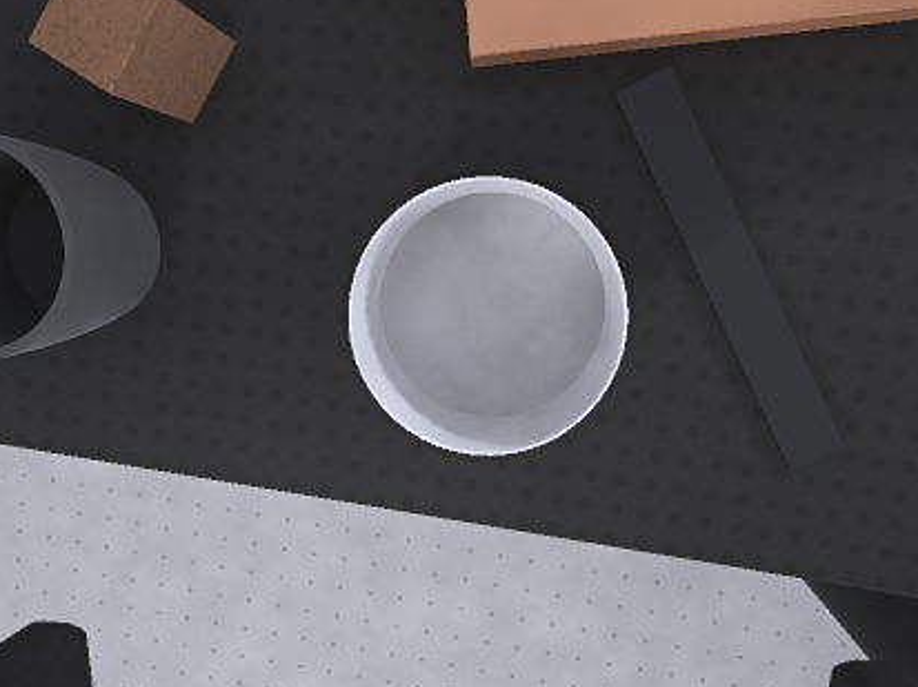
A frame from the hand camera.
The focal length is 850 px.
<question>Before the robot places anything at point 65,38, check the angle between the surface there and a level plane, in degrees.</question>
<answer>approximately 0°</answer>
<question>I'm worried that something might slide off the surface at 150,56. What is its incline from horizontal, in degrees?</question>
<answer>approximately 90°</answer>
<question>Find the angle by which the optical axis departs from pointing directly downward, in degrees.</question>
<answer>approximately 8°</answer>
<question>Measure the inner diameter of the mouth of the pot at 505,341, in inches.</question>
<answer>approximately 4 in</answer>
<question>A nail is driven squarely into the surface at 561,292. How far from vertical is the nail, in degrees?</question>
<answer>approximately 0°</answer>
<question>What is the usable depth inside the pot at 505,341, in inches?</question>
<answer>approximately 3 in</answer>
